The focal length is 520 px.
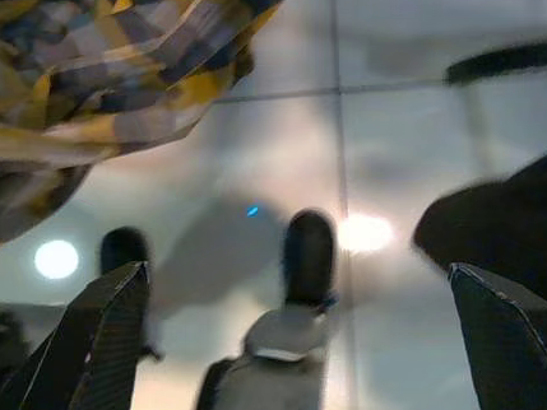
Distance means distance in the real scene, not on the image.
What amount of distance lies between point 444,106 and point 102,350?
615mm

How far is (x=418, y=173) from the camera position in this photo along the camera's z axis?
64.4cm

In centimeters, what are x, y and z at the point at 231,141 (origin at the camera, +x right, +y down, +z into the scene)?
(-5.5, -8.2, 66.0)

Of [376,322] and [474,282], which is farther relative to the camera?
[376,322]

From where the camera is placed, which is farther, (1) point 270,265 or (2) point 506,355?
(1) point 270,265

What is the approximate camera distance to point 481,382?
10.1 cm

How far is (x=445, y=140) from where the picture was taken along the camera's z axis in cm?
63.7

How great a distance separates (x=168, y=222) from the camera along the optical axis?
68.3 centimetres

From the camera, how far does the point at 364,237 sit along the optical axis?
0.661 m

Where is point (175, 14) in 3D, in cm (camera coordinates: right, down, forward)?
(-10.9, -21.1, 56.6)

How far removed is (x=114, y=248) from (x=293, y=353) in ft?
1.352

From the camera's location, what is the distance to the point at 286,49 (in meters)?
0.623

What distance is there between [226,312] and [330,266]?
157 millimetres

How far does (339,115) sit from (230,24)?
17.1 cm

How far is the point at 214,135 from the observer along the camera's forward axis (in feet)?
2.166

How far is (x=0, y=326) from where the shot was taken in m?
0.368

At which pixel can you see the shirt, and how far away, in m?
(17, 41), 0.511 m
